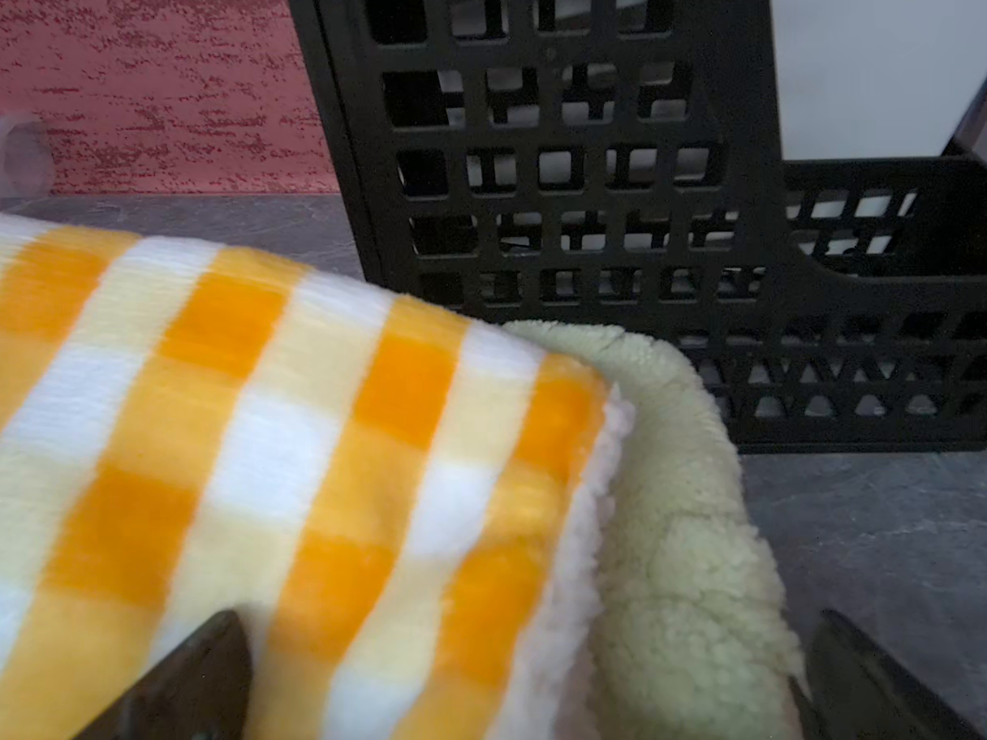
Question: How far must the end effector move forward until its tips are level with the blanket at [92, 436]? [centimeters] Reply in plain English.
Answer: Roughly 1.6 centimetres ahead of the tips.

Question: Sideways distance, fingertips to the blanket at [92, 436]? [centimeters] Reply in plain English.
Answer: Probably 7.8 centimetres left.

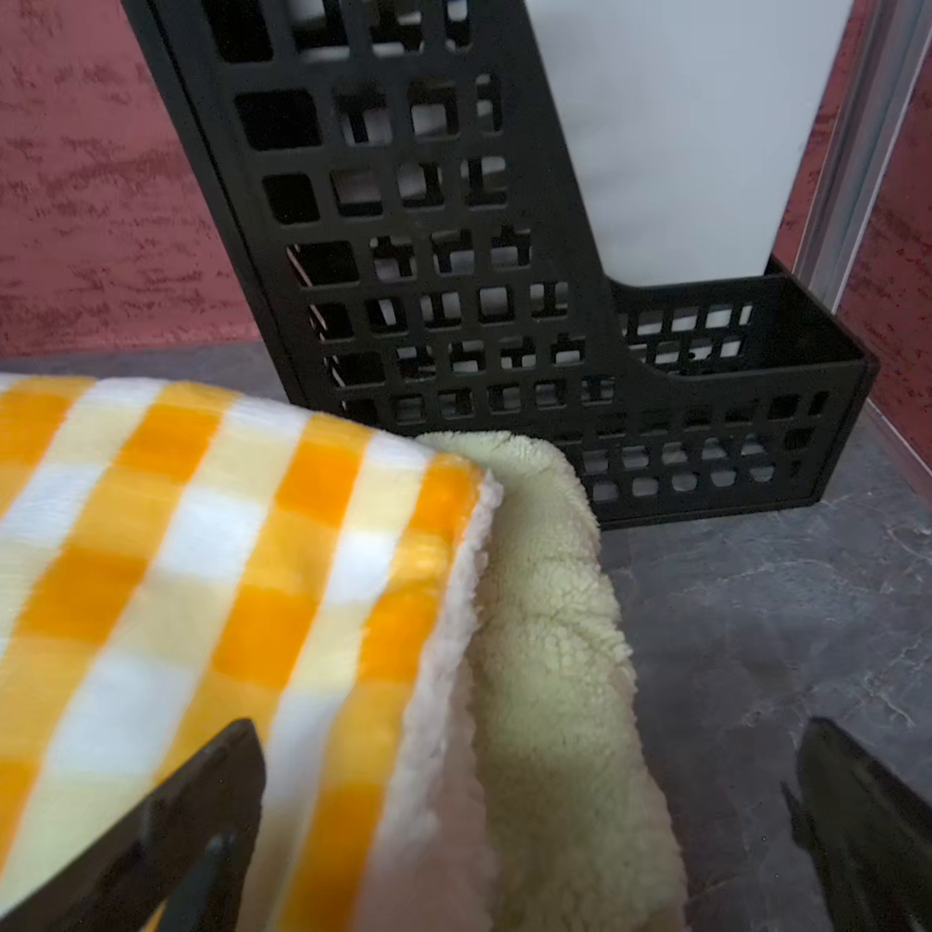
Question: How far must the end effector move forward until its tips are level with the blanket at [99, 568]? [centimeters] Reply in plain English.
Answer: Roughly 3.2 centimetres ahead of the tips.

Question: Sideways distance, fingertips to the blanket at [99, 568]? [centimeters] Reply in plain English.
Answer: Probably 9.9 centimetres left.

